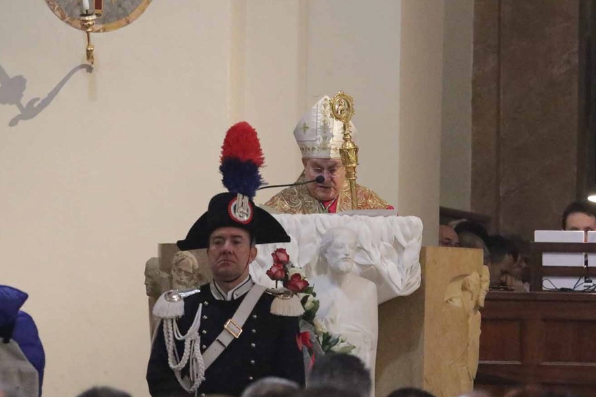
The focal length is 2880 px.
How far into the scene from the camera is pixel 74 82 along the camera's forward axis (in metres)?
17.5

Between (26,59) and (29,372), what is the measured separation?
730cm

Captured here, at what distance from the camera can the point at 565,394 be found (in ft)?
23.1

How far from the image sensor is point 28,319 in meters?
10.9

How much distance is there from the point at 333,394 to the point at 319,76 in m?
11.8

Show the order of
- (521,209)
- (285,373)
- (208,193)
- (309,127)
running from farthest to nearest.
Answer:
(521,209) > (208,193) > (309,127) > (285,373)

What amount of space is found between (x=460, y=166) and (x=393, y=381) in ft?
40.2

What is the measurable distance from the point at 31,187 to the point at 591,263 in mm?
3443

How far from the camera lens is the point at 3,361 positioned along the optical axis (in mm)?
10219

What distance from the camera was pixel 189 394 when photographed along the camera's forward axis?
33.3 ft

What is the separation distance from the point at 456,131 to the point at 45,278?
820 cm

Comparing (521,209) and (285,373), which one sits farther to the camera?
(521,209)

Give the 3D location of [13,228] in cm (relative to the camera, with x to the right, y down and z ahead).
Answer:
(-172, 18, 1737)

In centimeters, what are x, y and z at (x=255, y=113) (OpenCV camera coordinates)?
(-26, -53, 1786)

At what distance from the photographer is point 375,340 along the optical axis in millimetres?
12139

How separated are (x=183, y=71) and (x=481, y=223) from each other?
657 centimetres

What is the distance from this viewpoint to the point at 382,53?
58.6 ft

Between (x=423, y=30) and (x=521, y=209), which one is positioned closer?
(x=423, y=30)

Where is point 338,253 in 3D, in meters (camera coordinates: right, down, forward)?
(0.17, 0.23, 11.90)

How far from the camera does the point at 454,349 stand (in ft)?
42.0

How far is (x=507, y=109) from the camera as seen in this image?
982 inches

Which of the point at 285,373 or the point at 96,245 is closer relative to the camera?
the point at 285,373

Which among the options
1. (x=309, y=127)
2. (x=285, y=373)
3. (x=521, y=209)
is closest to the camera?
(x=285, y=373)
